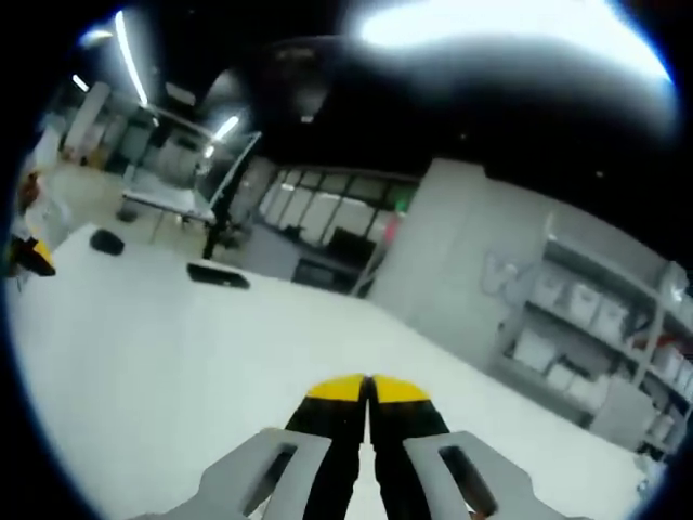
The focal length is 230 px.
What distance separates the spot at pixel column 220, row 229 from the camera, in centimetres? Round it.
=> 65 cm.
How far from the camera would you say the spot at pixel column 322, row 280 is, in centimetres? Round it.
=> 242 cm.
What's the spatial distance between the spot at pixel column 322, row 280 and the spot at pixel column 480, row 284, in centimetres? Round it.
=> 175 cm.
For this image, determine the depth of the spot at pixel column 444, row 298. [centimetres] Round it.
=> 250 cm.
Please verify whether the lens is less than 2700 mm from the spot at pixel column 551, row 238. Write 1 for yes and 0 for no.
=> 1
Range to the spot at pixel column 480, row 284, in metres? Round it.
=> 2.34 m.
